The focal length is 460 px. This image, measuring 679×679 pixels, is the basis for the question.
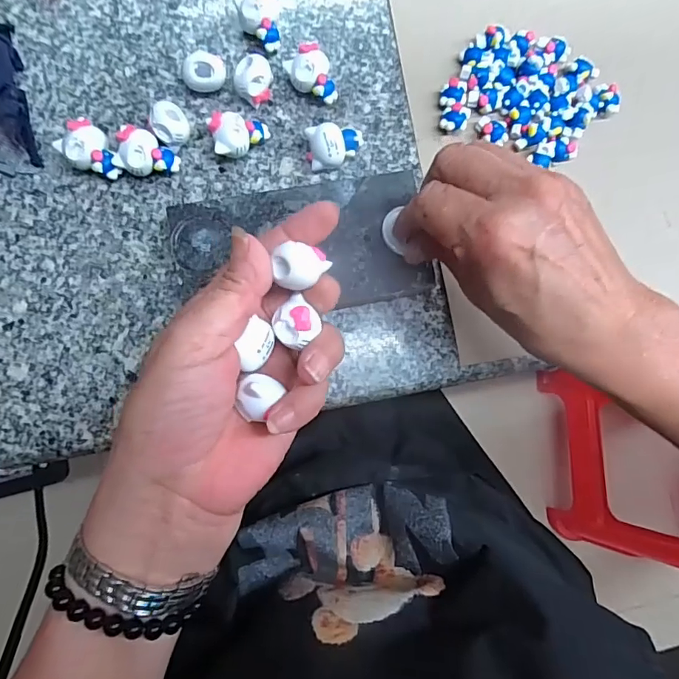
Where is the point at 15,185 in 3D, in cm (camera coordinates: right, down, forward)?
(-19.2, -9.1, 27.3)

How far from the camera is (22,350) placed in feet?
0.863

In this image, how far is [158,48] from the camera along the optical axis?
293mm

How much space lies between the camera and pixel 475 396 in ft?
4.351

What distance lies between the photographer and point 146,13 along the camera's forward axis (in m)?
0.293

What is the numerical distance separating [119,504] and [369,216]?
7.78 inches

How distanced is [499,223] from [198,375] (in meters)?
0.134

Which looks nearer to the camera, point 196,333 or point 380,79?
point 196,333

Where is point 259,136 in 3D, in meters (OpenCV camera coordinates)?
(-0.049, -0.124, 0.281)

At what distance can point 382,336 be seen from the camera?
11.36 inches

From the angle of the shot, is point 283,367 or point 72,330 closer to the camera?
point 283,367

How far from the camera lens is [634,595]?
103.2 cm

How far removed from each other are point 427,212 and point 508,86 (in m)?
0.159

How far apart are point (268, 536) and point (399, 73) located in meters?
0.313

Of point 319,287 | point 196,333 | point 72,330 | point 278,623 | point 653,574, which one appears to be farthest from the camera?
point 653,574

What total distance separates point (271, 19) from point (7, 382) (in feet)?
0.878

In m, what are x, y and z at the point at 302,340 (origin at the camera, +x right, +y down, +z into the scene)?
(-0.017, 0.001, 0.212)

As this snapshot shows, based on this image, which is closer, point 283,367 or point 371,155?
point 283,367

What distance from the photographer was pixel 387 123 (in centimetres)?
30.4

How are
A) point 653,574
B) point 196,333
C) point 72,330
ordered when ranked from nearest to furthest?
point 196,333 → point 72,330 → point 653,574

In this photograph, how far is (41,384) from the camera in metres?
0.262

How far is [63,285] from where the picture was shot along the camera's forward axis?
0.270 metres

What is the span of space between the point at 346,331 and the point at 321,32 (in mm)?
200
